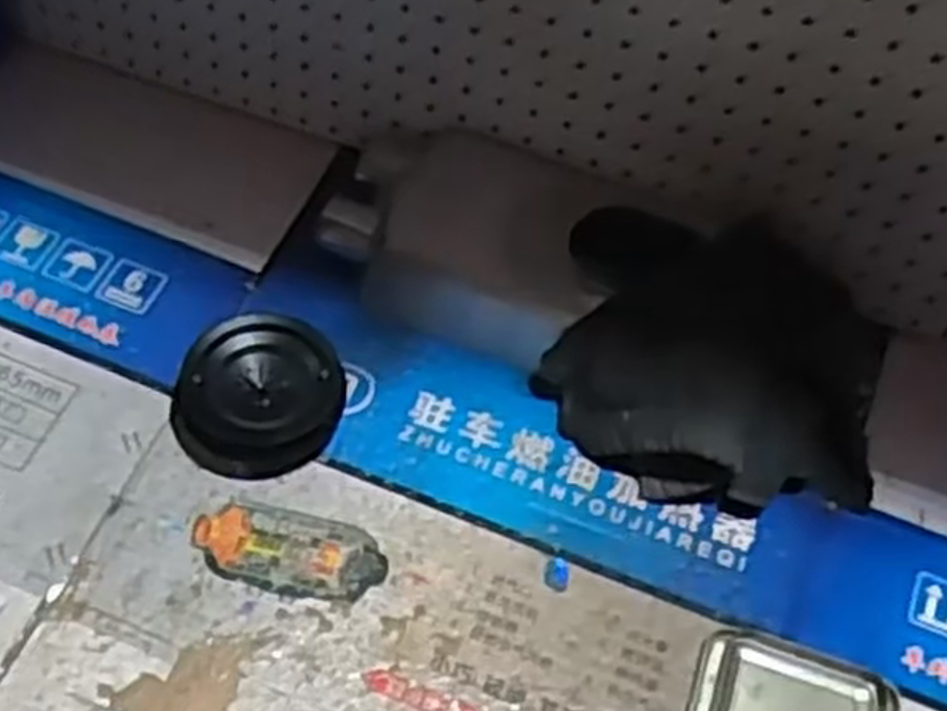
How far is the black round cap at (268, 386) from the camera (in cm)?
79.3
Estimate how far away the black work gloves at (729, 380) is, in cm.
76.0
